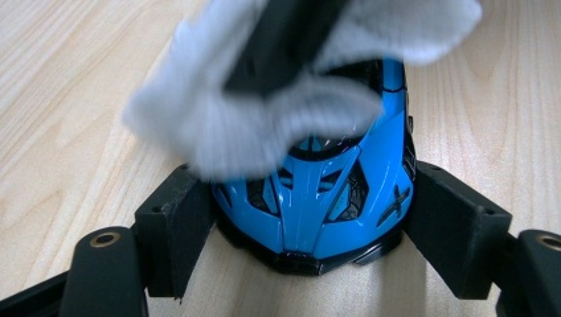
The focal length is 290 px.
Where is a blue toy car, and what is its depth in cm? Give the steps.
Position in the image: (314, 217)
Edge pixels: (260, 258), (407, 115)
Size in pixels = √((407 - 260)² + (258 - 115)²) = 205 px
Actual size ≈ 5.9 cm
Distance from the camera = focal length × actual size / size in pixels = 290 × 5.9 / 205 = 8.3 cm
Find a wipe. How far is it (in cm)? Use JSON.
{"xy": [232, 132], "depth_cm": 6.7}
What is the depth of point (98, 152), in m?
0.125
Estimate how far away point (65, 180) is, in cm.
12.0
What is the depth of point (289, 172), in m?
0.079
